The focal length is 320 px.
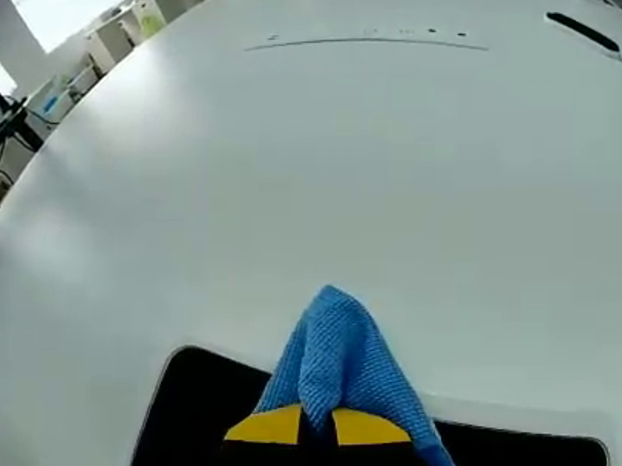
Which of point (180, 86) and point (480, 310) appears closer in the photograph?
point (480, 310)

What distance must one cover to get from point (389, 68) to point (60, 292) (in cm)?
35.6

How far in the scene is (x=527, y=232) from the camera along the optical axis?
5.84 inches

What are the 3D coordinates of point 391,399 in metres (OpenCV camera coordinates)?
(0.028, 0.057, 0.098)

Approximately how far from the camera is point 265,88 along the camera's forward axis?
29.4 cm

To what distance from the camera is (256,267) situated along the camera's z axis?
17.6cm

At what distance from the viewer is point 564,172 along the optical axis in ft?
0.54

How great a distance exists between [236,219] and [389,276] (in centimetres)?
10.1

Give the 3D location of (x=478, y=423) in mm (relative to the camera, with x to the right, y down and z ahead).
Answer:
(71, 77, 104)

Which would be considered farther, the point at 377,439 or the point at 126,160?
the point at 126,160

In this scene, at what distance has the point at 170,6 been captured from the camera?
2.68 metres

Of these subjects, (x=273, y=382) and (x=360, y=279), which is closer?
(x=273, y=382)

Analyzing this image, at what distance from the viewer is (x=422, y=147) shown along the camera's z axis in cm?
19.9

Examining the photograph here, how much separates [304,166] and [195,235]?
85 mm

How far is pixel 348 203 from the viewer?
187 millimetres

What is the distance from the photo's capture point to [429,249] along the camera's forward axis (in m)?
0.16

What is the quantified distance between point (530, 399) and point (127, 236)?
0.28 m

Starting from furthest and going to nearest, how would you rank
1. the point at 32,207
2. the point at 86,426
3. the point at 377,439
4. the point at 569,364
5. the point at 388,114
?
the point at 32,207, the point at 388,114, the point at 86,426, the point at 569,364, the point at 377,439

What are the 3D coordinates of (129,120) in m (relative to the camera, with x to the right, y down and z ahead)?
(-0.233, -0.153, 0.356)

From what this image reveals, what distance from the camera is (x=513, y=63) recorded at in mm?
245

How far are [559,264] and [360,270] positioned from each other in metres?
0.11

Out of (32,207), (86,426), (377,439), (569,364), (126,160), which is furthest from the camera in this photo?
(32,207)

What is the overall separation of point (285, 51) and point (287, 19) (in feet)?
0.48
